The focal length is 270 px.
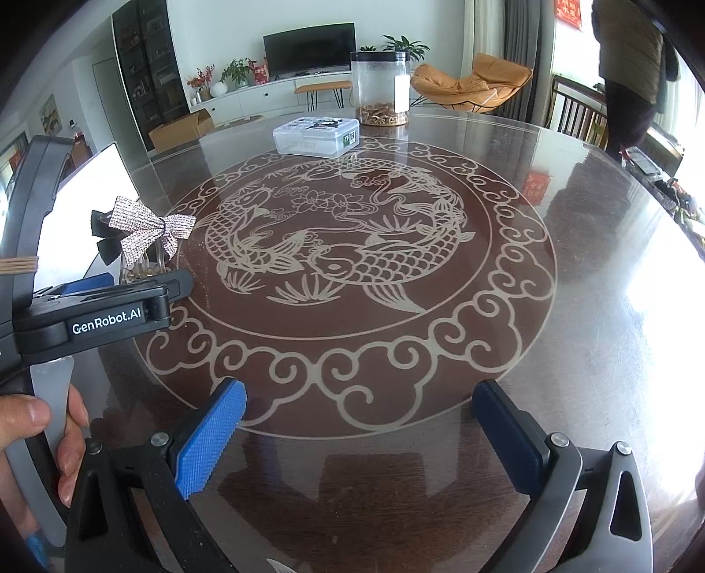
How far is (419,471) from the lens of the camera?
0.279 feet

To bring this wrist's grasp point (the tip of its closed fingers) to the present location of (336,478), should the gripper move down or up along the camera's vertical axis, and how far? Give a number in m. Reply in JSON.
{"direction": "down", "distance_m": 0.028}

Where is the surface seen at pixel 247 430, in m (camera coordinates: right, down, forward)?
(-0.045, 0.052, 0.096)

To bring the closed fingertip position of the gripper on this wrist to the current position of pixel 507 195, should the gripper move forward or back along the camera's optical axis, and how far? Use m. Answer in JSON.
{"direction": "forward", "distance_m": 0.061}

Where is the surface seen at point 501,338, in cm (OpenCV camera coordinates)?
(6.9, 1.6, 11.6)

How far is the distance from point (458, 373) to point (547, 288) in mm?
83

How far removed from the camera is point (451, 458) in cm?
8.7

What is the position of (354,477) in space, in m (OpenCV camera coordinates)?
(-0.001, 0.063, 0.086)

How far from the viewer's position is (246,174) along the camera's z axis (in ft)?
0.773

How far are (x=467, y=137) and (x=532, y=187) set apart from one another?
0.128m

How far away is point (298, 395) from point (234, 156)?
308 millimetres

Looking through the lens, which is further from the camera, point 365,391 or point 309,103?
point 309,103

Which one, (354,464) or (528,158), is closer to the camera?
(354,464)

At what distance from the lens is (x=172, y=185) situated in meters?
0.256

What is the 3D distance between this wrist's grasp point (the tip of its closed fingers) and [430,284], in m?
0.060

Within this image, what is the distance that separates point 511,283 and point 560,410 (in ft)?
0.244

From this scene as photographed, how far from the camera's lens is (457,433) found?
0.092 meters

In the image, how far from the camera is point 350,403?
10.1 centimetres

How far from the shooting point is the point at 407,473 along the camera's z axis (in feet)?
0.279

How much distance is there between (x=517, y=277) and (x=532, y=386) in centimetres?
6.6

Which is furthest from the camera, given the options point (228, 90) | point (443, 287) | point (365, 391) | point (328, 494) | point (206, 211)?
point (228, 90)

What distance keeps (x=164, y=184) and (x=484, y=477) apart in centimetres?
42.1

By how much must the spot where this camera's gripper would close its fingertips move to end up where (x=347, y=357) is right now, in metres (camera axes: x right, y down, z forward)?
(-0.005, -0.014, -0.016)

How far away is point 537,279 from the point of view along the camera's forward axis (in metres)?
0.136

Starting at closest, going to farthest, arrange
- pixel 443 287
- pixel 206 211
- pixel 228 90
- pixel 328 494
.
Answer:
1. pixel 328 494
2. pixel 443 287
3. pixel 206 211
4. pixel 228 90

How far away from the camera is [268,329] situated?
12.4cm

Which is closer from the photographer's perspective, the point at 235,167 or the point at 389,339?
the point at 389,339
